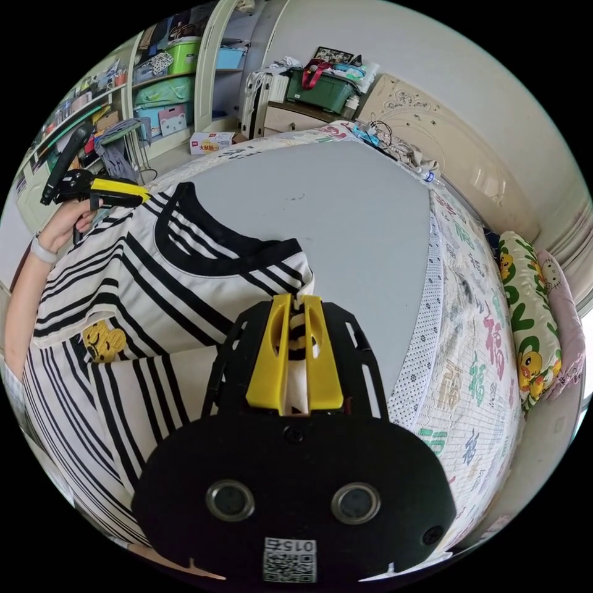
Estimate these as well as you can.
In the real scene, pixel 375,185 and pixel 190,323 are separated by 0.50 m, point to point.
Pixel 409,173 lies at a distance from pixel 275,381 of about 1.03 m.
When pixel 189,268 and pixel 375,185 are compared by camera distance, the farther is pixel 375,185.
